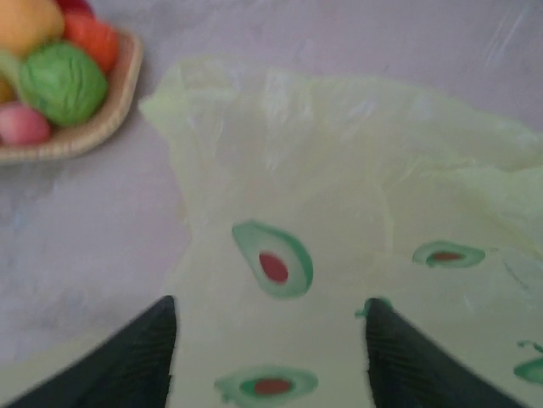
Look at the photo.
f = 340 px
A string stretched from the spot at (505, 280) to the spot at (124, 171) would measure 33.6 cm.
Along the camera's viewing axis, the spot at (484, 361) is 21.7 cm out.
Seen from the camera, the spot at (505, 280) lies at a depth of 24.2 cm.
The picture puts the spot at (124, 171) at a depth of 32.4 cm.
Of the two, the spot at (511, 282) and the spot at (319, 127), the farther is the spot at (319, 127).
